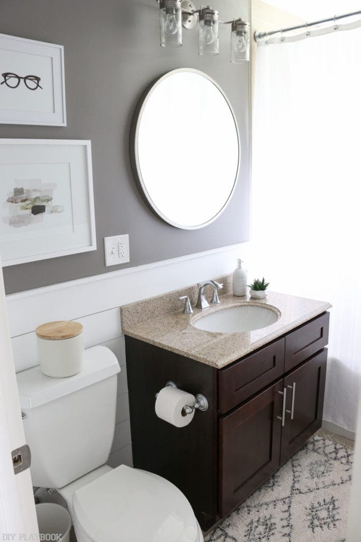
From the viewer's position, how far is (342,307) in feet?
7.84

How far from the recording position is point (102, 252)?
6.17 ft

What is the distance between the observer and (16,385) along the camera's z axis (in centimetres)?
106

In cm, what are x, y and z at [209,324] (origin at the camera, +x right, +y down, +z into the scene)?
(14, 25, 218)

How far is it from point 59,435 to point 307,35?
6.81 feet

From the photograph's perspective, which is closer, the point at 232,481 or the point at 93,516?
the point at 93,516

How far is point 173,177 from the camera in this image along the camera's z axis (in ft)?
6.91

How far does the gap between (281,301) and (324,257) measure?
1.19 ft

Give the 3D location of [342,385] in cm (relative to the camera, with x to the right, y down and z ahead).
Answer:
(87, 61, 247)

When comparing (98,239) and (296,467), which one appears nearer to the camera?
(98,239)

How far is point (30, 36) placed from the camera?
154cm

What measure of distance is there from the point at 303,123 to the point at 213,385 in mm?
1442

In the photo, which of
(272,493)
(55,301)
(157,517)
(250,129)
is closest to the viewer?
(157,517)

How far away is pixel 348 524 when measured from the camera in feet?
2.05

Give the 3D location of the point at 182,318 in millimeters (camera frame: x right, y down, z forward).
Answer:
(7, 218, 2098)

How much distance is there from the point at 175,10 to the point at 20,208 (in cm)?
100

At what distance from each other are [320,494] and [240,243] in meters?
1.30

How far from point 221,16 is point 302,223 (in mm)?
1099

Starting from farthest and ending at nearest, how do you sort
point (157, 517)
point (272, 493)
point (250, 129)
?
point (250, 129), point (272, 493), point (157, 517)

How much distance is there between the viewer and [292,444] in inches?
86.3

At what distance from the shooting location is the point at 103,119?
5.88 ft

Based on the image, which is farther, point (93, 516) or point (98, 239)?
point (98, 239)

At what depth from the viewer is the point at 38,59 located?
5.11 ft
